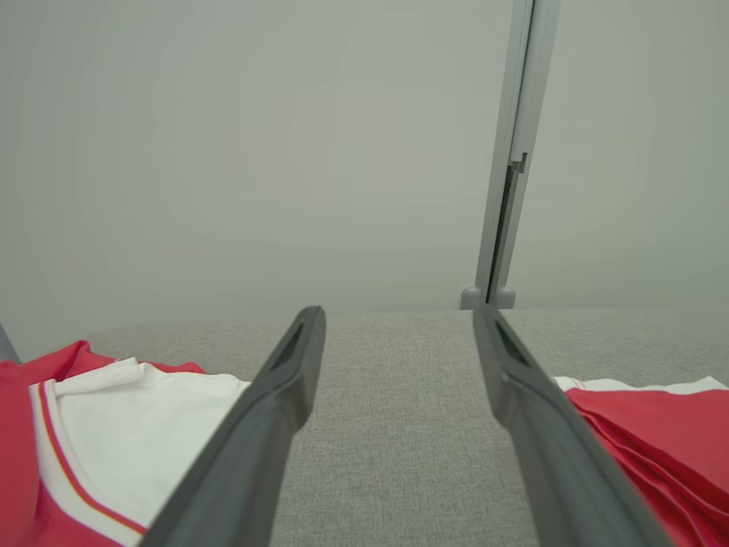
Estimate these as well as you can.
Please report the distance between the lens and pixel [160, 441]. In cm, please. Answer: ~24.9 cm.
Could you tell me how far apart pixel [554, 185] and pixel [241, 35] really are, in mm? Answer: ~570 mm.
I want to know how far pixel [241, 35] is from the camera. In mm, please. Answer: ~582 mm.
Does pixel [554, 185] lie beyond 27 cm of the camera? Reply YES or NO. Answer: YES.
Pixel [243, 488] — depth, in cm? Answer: ~6.1 cm.
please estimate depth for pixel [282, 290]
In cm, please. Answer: ~76.1 cm.
